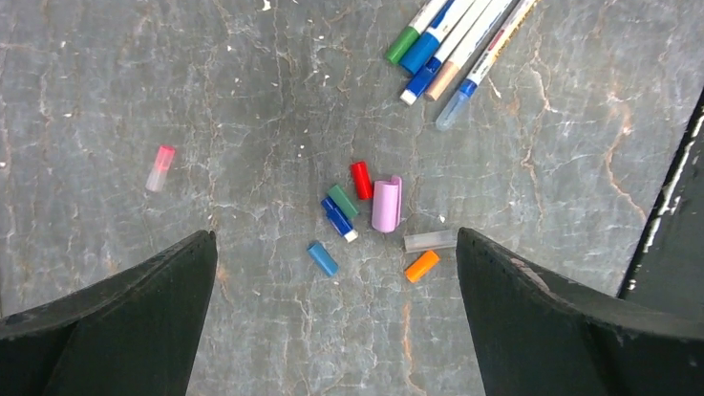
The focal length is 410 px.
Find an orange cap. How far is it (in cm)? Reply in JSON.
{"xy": [416, 271], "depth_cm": 34.6}
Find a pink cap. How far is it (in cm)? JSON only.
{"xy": [385, 188], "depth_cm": 32.7}
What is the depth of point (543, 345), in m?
0.085
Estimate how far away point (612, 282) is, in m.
0.345
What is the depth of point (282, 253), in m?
0.361
